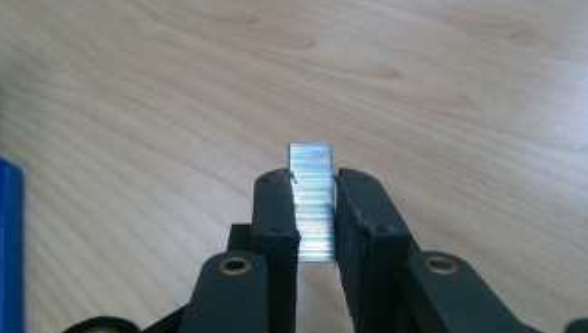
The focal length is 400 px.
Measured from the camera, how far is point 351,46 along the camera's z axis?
0.703 ft

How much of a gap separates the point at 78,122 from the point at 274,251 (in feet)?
0.538

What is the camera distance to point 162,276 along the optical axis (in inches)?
5.58

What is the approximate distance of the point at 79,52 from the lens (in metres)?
0.231

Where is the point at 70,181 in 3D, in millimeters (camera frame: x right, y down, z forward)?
(-98, 6, 172)

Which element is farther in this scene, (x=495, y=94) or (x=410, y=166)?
(x=495, y=94)

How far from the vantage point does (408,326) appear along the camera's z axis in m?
0.070

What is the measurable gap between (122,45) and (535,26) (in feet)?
0.742

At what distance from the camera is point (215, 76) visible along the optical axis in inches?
8.20

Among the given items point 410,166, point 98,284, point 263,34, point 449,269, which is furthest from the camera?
point 263,34

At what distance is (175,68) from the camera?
0.214 metres

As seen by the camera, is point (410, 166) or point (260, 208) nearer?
point (260, 208)

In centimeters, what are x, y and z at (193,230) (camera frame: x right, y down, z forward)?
(-3.9, 2.5, 15.3)

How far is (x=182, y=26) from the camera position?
0.783 ft

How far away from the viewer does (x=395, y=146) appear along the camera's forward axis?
0.171m

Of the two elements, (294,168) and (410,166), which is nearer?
(294,168)

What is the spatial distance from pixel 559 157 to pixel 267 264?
143 mm

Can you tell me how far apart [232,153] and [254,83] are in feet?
0.150

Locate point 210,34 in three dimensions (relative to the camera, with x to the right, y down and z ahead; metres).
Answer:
(-0.048, -0.076, 0.231)

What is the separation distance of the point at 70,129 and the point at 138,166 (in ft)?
0.155

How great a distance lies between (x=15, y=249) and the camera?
5.81 inches

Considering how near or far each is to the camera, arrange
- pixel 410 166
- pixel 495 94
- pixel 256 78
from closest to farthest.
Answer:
pixel 410 166 → pixel 495 94 → pixel 256 78

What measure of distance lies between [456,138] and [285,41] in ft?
0.347
